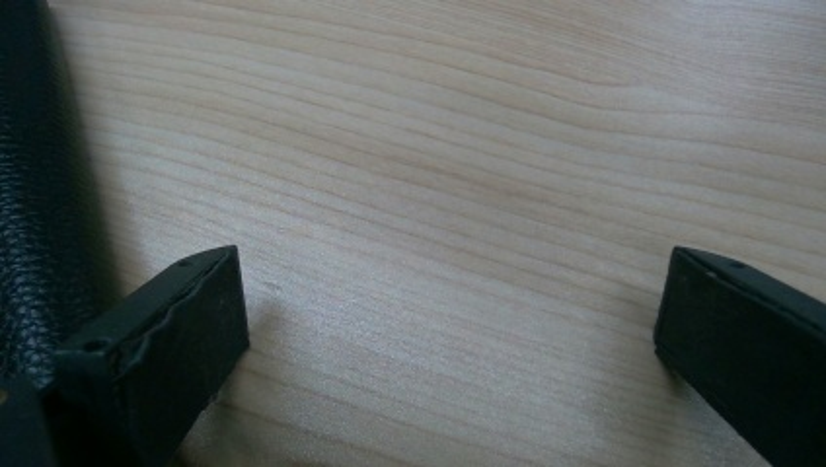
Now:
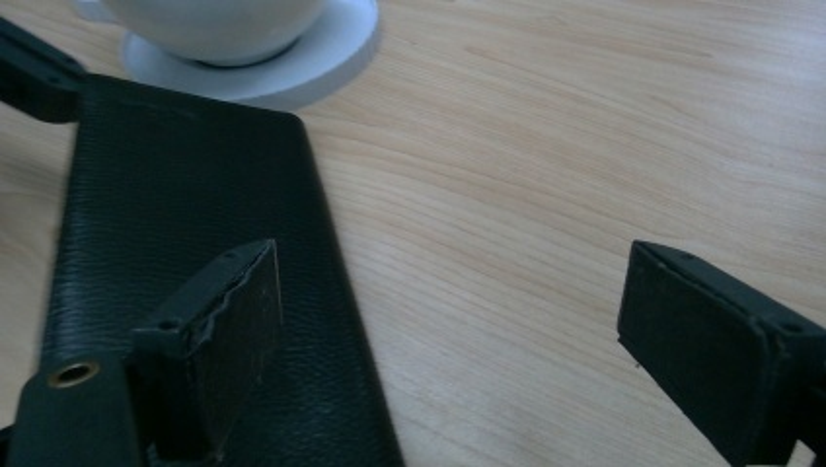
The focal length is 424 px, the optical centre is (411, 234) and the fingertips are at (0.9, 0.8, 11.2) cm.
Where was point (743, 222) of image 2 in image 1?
[705, 58]
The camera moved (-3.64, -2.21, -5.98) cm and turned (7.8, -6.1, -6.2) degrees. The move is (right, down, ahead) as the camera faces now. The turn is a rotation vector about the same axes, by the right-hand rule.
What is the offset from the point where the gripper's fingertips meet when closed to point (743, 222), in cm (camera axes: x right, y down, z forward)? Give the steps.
Same point in image 1: (705, 58)
Lens distortion: small
With the camera's turn undone = (705, 58) rotated by (-7.8, 6.1, 6.2) degrees = (778, 146)
Disparity in y = 146 - 222 = -76 px
Pixels from centre = 146 - 234 = -88 px
Depth = (focal length × move down - pixels from centre × move ahead) / disparity = (424 × (-2.21) - (-88) × (-5.98)) / (-76) = (-937.04 - 526.24) / (-76) = -1463.28 / (-76) = 19.3 cm
Right of the camera ≈ 15.3 cm
Down from the camera ≈ -0.5 cm
From the fingertips = (right, down, depth) - fingertips = (15.3, -0.5, 19.3) - (0.9, 0.8, 11.2) = (14.4, -1.3, 8.1) cm
If I closed now, would that point be between the fingertips? no
